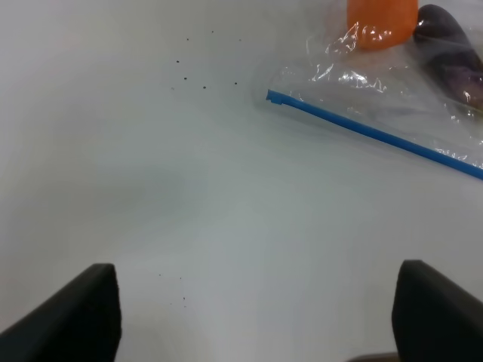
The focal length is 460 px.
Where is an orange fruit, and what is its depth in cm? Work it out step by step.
Pixel: (383, 24)
Endpoints: (347, 24), (416, 24)
Size in pixels = 416 - 347 = 69 px
Actual size ≈ 7.2 cm
Distance from the camera = focal length × actual size / size in pixels = 460 × 7.2 / 69 = 48.0 cm
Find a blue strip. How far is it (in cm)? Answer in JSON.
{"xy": [277, 98], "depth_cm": 47.8}
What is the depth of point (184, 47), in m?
0.486
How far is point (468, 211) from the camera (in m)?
0.452
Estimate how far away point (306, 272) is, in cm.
41.7
